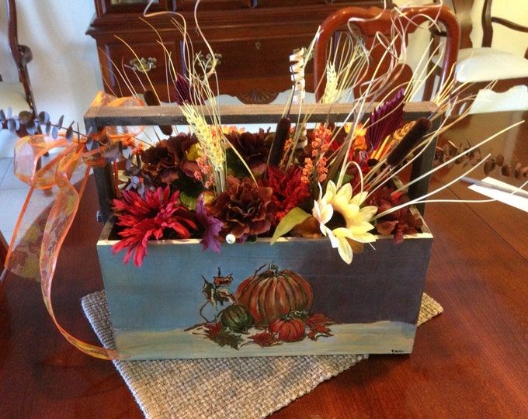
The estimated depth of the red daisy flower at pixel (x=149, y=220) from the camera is 1067mm.
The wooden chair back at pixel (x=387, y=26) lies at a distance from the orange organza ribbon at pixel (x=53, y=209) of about 1125mm.
